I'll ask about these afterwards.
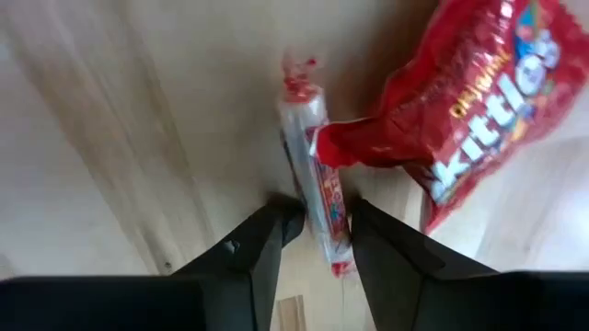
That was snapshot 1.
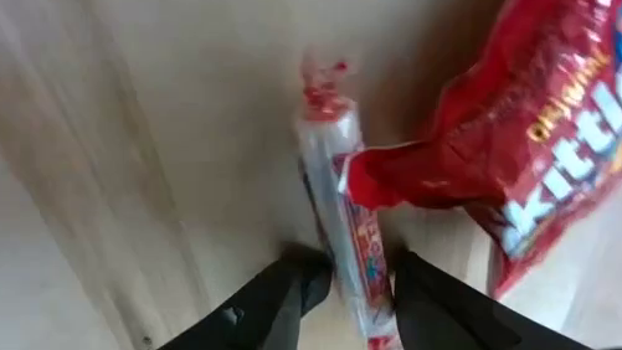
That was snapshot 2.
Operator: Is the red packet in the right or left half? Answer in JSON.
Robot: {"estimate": "right"}
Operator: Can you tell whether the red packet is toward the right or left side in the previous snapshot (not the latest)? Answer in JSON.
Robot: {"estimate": "right"}
